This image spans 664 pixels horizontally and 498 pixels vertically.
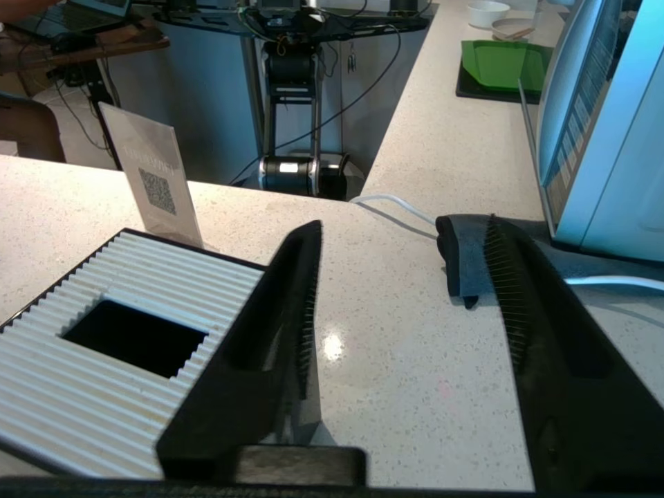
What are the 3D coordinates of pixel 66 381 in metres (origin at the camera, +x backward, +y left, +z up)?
(-0.209, 0.118, -0.059)

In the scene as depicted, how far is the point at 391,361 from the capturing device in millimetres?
381

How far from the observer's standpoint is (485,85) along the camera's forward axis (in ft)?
2.603

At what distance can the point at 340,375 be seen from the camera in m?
0.376

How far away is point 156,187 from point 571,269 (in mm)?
411

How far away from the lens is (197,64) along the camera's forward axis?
1.575 metres

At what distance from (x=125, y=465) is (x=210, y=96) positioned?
5.337ft

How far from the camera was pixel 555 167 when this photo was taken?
47.3 cm

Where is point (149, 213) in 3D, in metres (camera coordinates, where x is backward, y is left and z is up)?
(-0.487, 0.191, 0.038)

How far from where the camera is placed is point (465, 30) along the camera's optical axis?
1.093m

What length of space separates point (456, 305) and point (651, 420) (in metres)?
0.374

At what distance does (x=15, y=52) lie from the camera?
1.155 meters

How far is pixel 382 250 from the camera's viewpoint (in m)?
0.487

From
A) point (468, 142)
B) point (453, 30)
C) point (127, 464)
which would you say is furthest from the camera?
point (453, 30)

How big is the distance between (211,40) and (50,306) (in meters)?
1.477

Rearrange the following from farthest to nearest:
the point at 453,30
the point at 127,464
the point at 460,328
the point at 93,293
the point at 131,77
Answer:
the point at 131,77 > the point at 453,30 > the point at 460,328 > the point at 93,293 > the point at 127,464

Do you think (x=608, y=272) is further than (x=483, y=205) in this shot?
No

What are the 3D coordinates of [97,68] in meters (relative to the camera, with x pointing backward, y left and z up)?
(-1.387, 0.700, 0.542)

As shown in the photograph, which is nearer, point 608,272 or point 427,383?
point 427,383

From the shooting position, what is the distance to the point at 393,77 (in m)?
1.440

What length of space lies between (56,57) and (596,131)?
4.051 ft

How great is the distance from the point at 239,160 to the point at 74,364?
162.3 cm

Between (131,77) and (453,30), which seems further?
(131,77)
